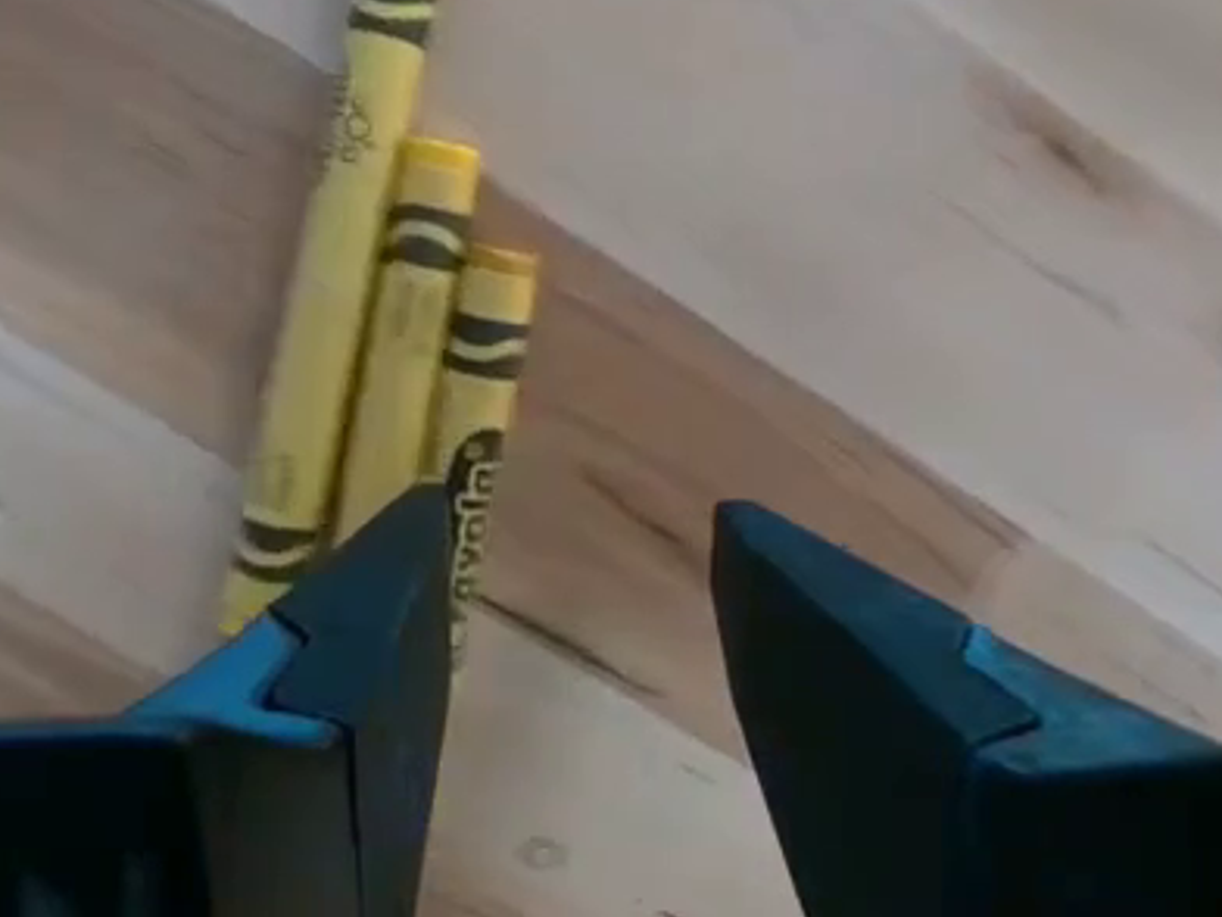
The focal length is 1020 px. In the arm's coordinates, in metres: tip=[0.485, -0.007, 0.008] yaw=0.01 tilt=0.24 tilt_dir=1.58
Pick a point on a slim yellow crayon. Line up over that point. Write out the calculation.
Slim yellow crayon: pixel (288, 485)
Going straight down, the gripper lands at: (599, 504)
Gap right in the image ~ -0.036 m
Gap up in the image ~ 0.004 m
Image right, in the arm's axes = (cos(yaw), sin(yaw)) = (cos(0.01), sin(0.01)) = (1.000, 0.010)
Image up, in the arm's axes = (-sin(yaw), cos(yaw)) = (-0.010, 1.000)
Move = gap right * image right + gap up * image up = -0.036 * (1.000, 0.010) + 0.004 * (-0.010, 1.000) = (-0.036, 0.004) m
New position = tip + move = (0.485, -0.007) + (-0.036, 0.004) = (0.449, -0.003) m
Distance to move = sqrt((-0.036)**2 + 0.004**2) = 0.036 m
Lined up before moving (within 0.02 m)? 0.036 >= 0.02, so no
